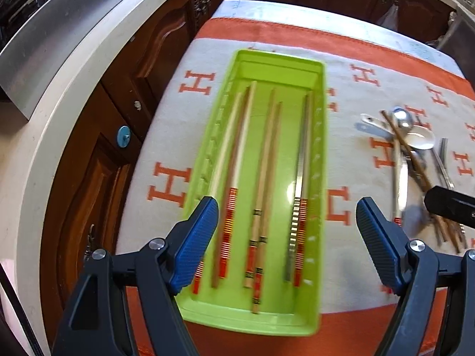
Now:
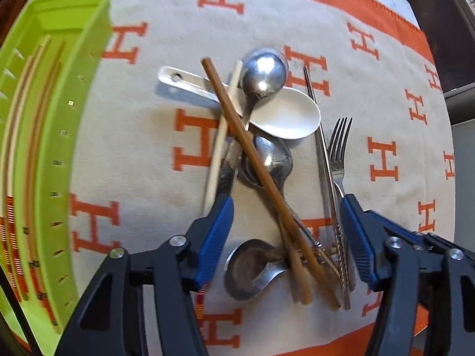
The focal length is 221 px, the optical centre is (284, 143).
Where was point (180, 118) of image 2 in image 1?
[372, 141]
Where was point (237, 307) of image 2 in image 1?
hidden
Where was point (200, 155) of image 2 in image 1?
[386, 160]
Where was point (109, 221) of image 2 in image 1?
[342, 198]
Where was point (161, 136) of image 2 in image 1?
[366, 150]
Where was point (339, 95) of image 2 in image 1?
[435, 129]
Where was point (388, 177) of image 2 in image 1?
[468, 174]
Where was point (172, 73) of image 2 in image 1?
[367, 117]
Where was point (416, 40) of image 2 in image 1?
[464, 88]
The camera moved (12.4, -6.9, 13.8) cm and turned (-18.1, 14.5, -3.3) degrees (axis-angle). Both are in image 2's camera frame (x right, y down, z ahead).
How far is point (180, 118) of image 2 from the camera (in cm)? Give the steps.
Same point in image 1: (372, 141)
Lens distortion: too large to triangulate
Depth ≈ 14.6 cm
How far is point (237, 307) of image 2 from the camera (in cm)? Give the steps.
Same point in image 1: hidden, so can't triangulate
Depth ≈ 13.3 cm
